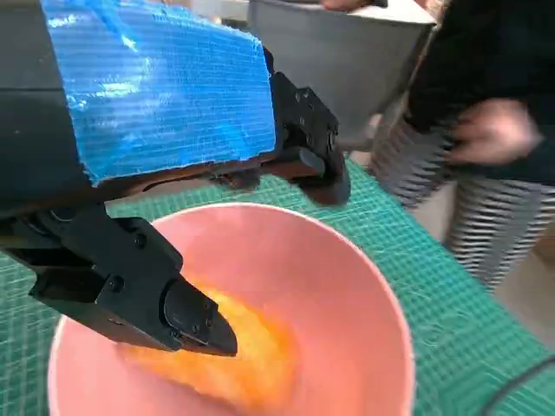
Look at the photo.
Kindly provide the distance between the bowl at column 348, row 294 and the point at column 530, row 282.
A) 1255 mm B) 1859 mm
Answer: A
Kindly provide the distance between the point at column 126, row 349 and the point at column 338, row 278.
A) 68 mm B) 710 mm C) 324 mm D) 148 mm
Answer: D
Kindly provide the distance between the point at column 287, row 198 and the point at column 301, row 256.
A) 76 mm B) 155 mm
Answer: B
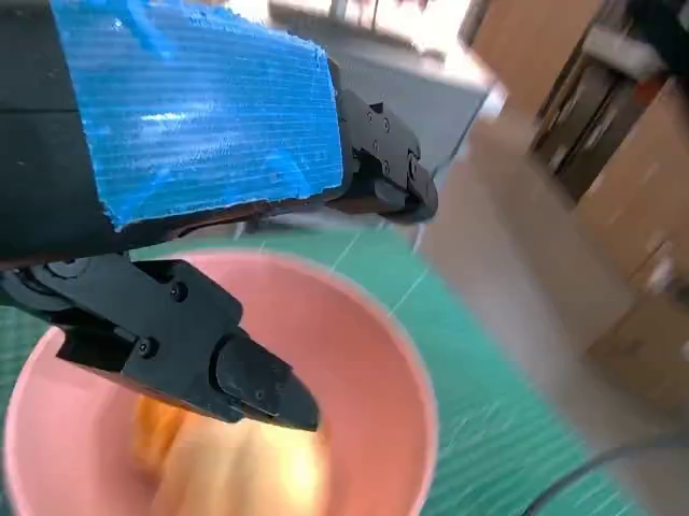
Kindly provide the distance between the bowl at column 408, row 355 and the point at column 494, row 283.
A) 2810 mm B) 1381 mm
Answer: B
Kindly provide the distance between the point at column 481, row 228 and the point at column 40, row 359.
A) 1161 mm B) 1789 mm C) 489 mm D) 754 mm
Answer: B
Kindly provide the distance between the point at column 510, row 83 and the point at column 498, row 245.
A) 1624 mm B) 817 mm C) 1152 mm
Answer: A
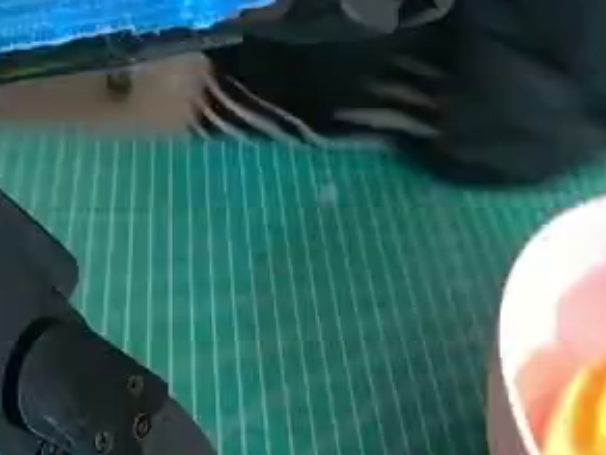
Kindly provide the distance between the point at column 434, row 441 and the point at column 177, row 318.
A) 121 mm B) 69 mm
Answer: A
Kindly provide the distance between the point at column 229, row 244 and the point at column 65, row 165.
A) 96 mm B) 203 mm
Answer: A
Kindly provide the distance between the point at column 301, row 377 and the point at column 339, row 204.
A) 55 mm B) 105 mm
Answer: B
